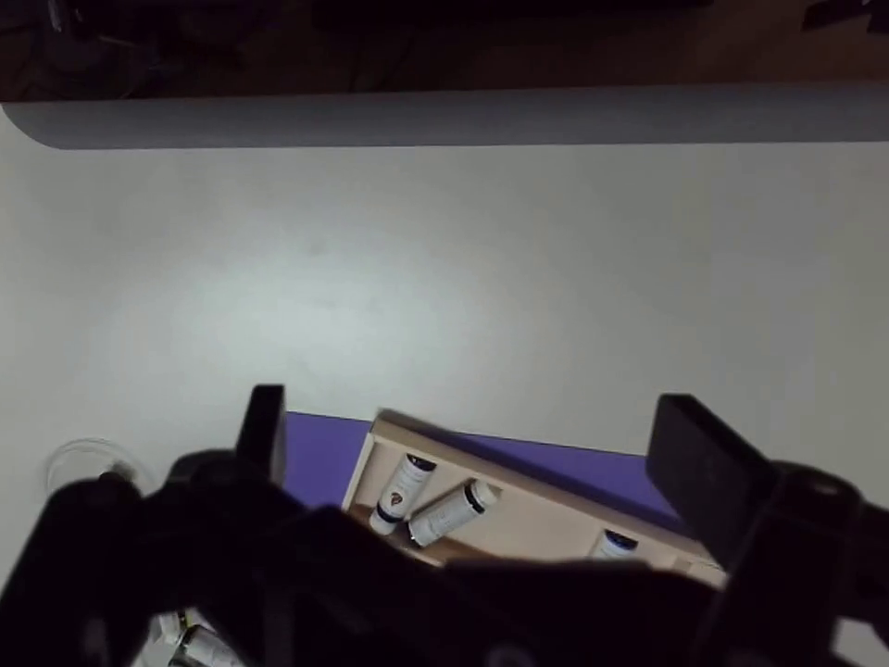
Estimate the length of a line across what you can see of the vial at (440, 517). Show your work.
Actual size ≈ 7.7 cm
Edge pixels: (409, 535), (493, 487)
Apparent size = √((493 - 409)² + (535 - 487)²) = 97 px
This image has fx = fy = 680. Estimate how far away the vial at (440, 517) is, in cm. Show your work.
Distance = focal length × actual size / apparent size = 680 × 7.7 / 97 = 54.0 cm
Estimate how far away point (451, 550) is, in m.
0.544
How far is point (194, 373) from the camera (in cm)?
55.6
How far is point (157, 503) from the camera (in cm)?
11.5
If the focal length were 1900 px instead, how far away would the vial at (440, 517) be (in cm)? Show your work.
Distance = focal length × actual size / apparent size = 1900 × 7.7 / 97 = 150.8 cm
